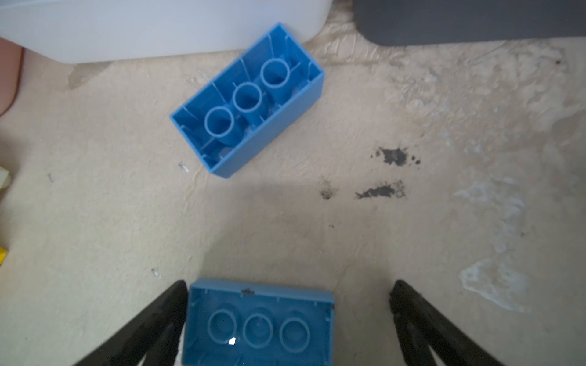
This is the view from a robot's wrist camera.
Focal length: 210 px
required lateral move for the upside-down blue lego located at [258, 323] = left
